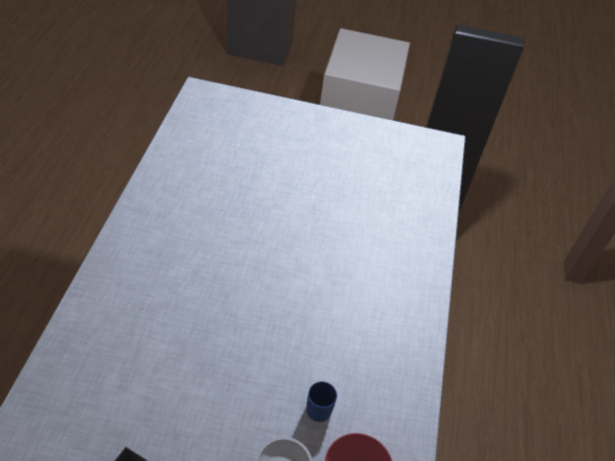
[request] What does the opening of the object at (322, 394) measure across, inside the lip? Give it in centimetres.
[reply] 4.4
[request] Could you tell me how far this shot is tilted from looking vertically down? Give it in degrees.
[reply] 42
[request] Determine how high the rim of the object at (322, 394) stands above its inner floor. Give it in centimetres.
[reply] 5.0
